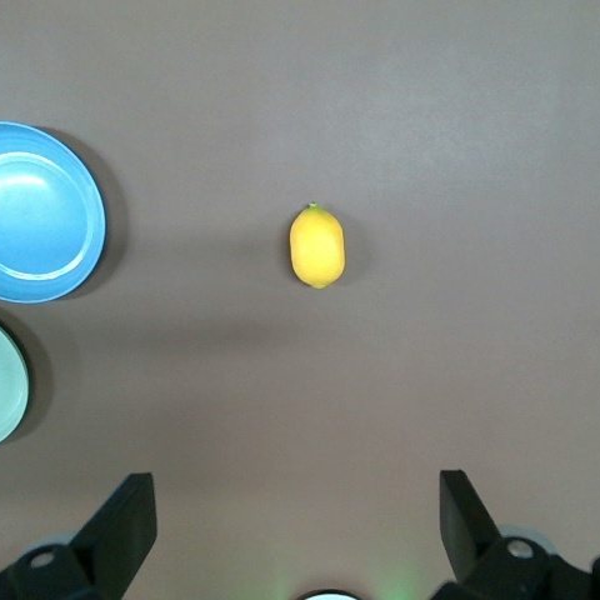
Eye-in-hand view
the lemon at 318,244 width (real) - 5.9 centimetres
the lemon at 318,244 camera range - 50.8 centimetres
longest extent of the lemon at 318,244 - 9.2 centimetres
